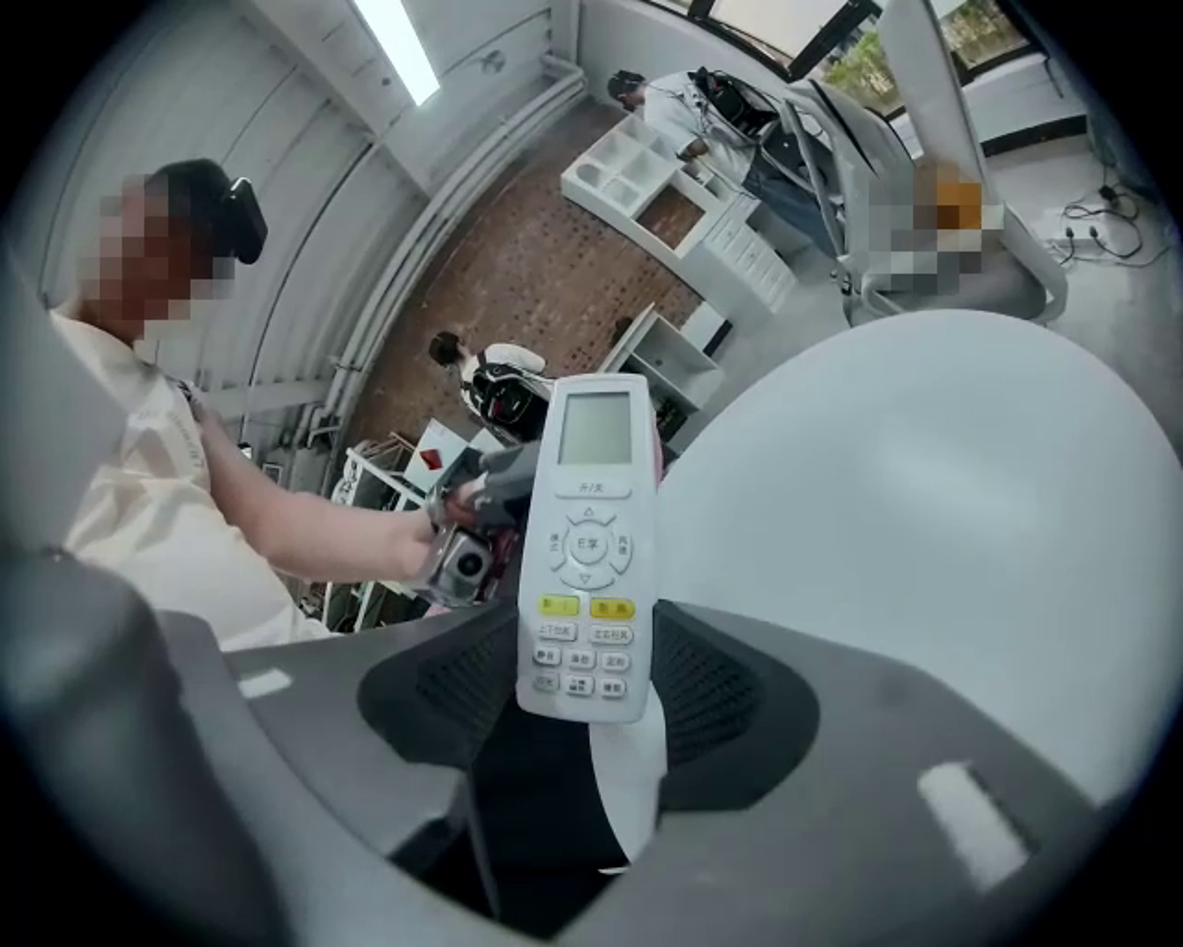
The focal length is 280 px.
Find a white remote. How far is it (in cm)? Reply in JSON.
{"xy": [588, 570], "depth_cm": 9.6}
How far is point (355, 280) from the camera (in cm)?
158.8
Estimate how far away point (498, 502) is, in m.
0.175
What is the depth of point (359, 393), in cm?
203.3
